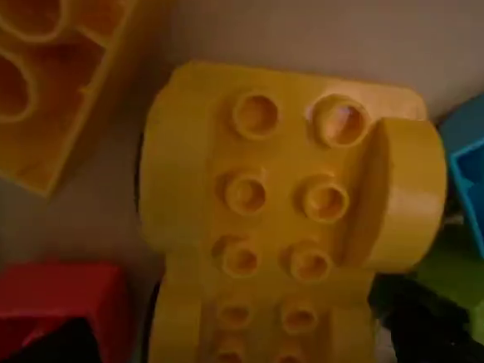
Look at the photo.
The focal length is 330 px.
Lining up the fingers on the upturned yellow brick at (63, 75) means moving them 1 inch to the left and 3 inches up.
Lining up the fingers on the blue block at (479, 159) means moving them 2 inches to the right and 2 inches up.
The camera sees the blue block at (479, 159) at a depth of 3 inches.
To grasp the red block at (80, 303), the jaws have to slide left.
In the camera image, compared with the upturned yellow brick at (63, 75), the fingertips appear lower.
